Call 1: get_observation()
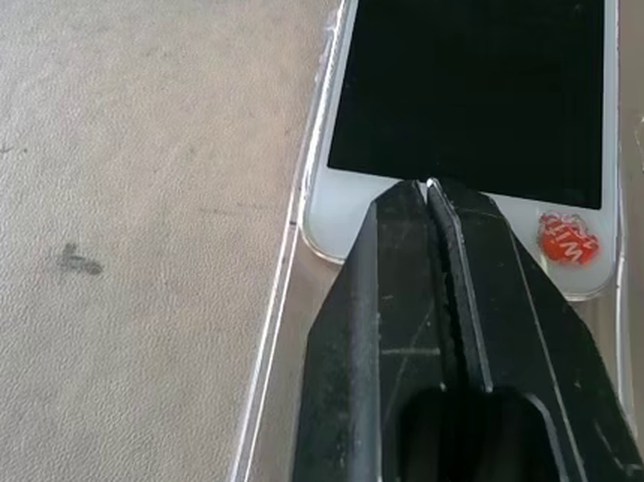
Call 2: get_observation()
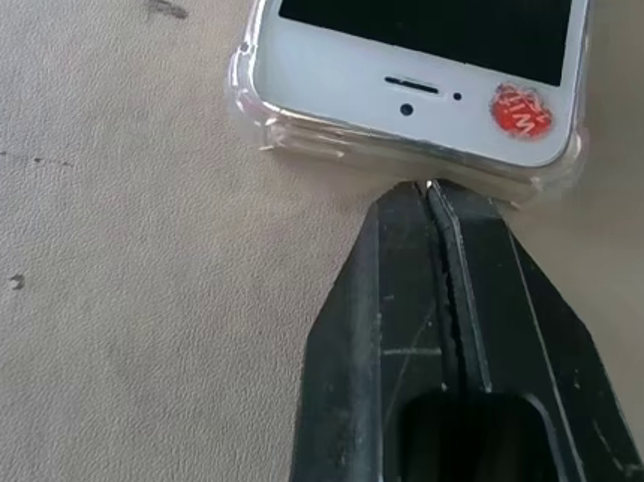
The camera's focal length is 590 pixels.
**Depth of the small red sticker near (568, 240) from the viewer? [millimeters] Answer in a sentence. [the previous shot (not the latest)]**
Along the camera's viewing axis, the small red sticker near (568, 240) is 105 mm out.

